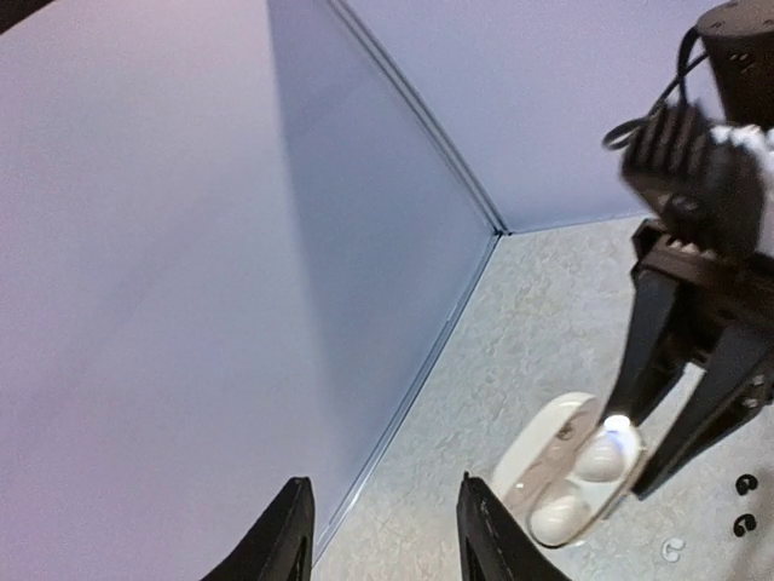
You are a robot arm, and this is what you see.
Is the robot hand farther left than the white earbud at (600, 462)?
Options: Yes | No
Yes
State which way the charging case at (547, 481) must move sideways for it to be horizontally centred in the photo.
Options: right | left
left
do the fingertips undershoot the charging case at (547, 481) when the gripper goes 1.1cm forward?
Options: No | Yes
Yes
